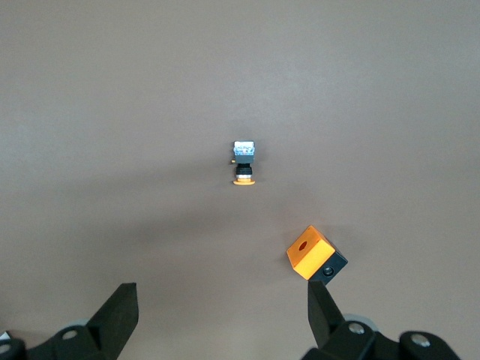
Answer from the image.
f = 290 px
- Suppose the yellow-capped button @ (244, 164) doesn't move. Would the gripper need to move left to come in line with it? Answer in JSON.
- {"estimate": false}
- In this wrist camera shot, should the orange cube @ (316, 257) be moved to the right or to the left to line up with the gripper? Answer in JSON.
- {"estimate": "left"}
- Gripper should avoid the yellow-capped button @ (244, 164). Up or down in the image? Answer in JSON.
- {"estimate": "down"}
